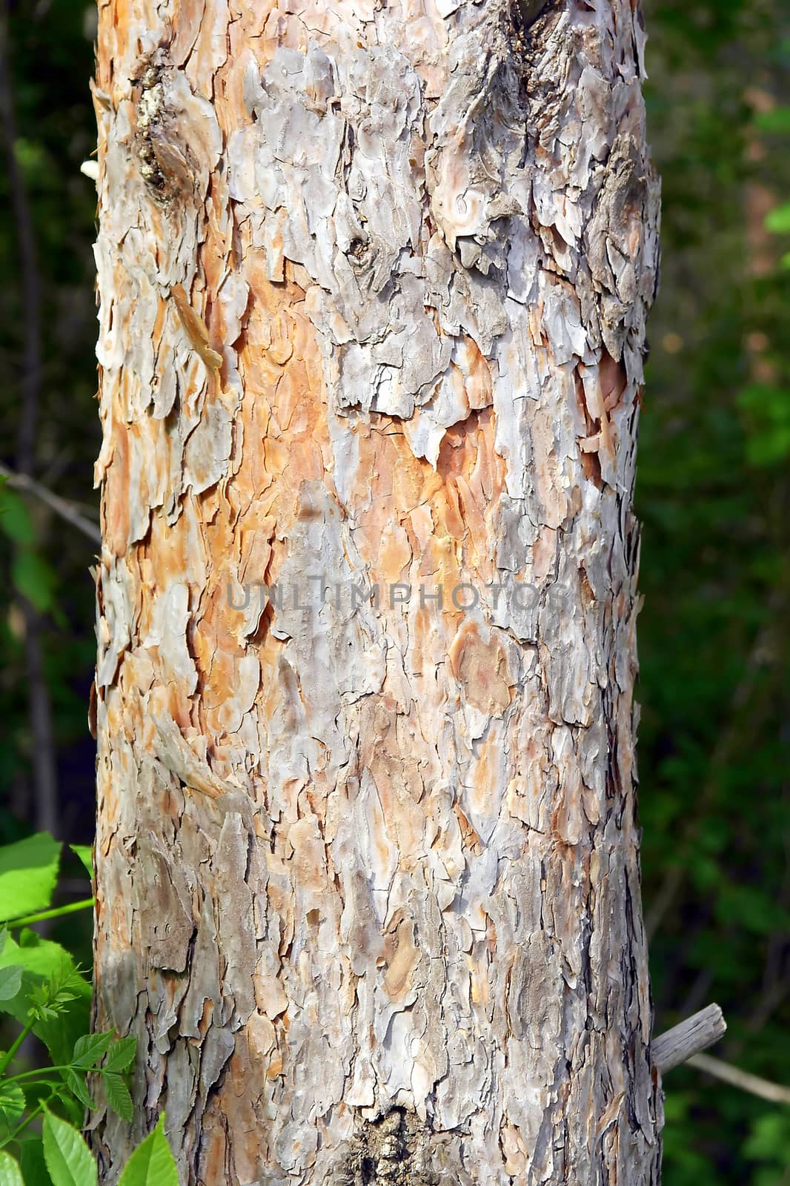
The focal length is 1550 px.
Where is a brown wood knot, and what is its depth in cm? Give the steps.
Location: (159, 130)
Opposite edges: (150, 55), (169, 201)
Size in pixels = sqrt((169 - 150)^2 + (201 - 55)^2) = 147 px
Real size ≈ 6.3 cm
Depth = focal length * real size / size in pixels = 1550 * 6.3 / 147 = 66.4 cm
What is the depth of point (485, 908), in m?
0.655
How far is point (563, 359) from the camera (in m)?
0.666
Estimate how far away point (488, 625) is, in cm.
65.5
